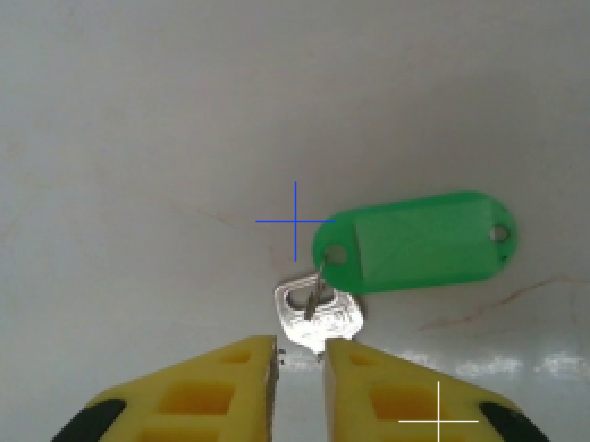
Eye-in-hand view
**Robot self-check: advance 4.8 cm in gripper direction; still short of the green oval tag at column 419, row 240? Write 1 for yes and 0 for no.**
0

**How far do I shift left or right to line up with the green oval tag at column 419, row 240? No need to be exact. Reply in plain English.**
Roughly 3 cm right for the green oval tag at column 419, row 240.

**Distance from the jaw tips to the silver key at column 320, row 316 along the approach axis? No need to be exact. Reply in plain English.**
About 2 cm, forward only.

